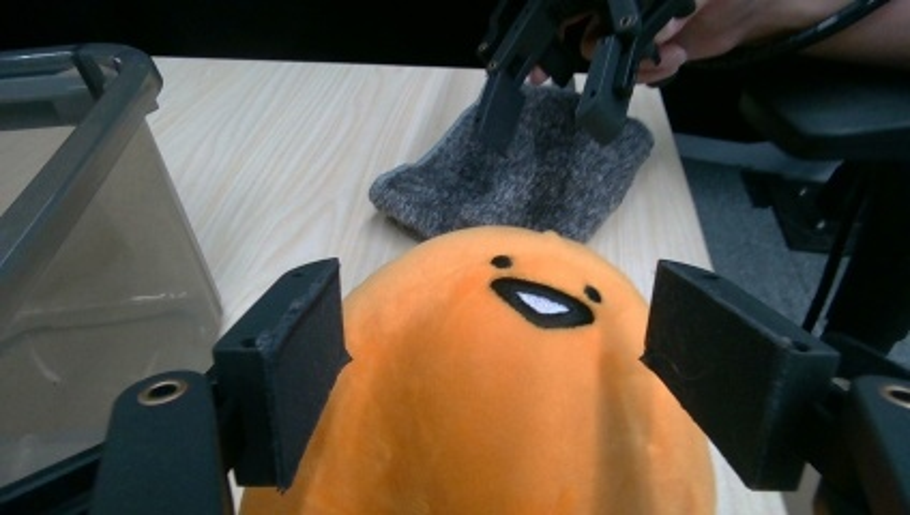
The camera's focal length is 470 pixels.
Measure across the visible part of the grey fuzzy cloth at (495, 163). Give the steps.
Physical size ≈ 14.8 cm
Opposite edges: (415, 162), (641, 165)
Size in the image = sqrt((641 - 415)^2 + (165 - 162)^2) = 226 px
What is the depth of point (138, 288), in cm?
16.4
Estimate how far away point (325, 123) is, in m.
0.39
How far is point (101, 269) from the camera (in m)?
0.14
